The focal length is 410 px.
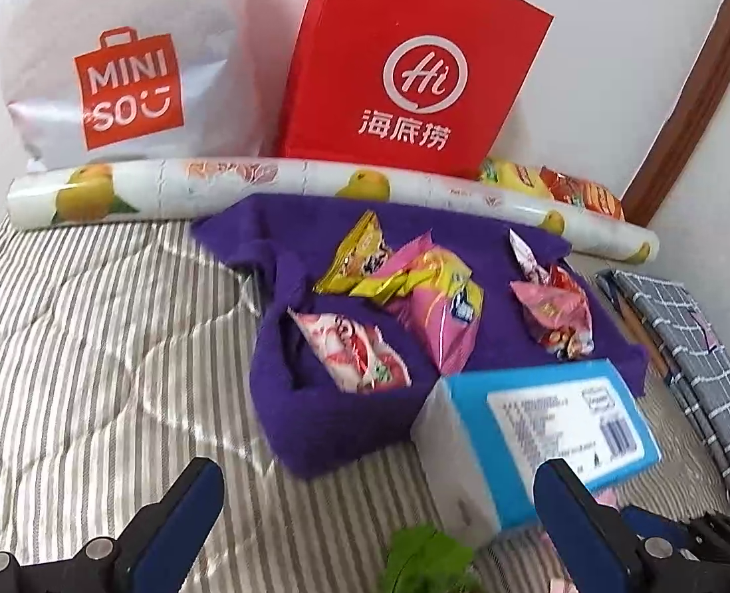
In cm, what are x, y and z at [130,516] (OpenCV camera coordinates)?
(-12.2, 10.7, 16.1)

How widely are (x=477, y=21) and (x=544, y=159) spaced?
0.36 m

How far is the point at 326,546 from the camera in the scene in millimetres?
181

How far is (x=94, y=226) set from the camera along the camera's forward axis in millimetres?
307

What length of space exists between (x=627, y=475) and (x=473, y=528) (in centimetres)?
11.3

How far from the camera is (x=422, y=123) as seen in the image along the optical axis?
1.300 feet

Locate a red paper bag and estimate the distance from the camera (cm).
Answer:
(414, 61), 34.3 cm

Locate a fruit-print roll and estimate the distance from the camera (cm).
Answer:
(268,187), 33.5 cm

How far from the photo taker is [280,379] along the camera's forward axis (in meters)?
0.20

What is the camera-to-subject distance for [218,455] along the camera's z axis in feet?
0.67

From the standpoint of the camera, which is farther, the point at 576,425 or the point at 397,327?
the point at 397,327

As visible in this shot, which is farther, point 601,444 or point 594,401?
point 594,401

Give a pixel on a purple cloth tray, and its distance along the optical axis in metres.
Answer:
[321, 420], 0.200 metres

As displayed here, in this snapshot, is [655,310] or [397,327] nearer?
[397,327]

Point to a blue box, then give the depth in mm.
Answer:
(547, 420), 205 mm

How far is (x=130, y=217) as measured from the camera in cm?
30.9

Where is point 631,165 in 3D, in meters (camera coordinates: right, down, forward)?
(0.529, -0.285, 0.670)

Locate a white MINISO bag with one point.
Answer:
[121, 41]

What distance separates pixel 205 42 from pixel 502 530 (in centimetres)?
37.6

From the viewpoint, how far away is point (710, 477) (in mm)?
284

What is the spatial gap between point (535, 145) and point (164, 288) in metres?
0.58

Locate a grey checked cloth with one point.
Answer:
[700, 373]

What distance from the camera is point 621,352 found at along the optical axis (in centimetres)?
32.9
